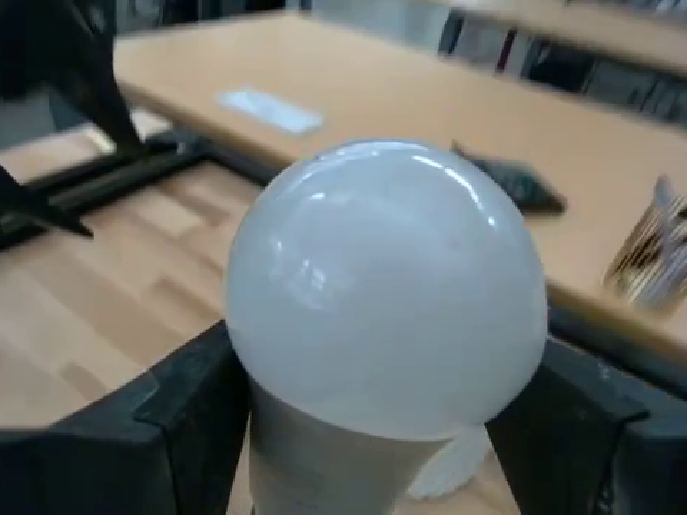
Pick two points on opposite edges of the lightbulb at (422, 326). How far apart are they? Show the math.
Actual span ≈ 5.1 cm
Opposite edges: (228, 326), (546, 326)
Span in the image = 546 - 228 = 318 px
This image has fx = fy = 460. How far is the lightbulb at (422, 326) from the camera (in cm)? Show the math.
Distance from the camera = focal length * actual span / span in the image = 460 * 5.1 / 318 = 7.4 cm
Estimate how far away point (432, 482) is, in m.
0.30
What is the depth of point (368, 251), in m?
0.07
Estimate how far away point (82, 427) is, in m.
0.06
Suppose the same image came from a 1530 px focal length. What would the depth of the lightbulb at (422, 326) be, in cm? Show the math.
Distance from the camera = focal length * actual span / span in the image = 1530 * 5.1 / 318 = 24.5 cm
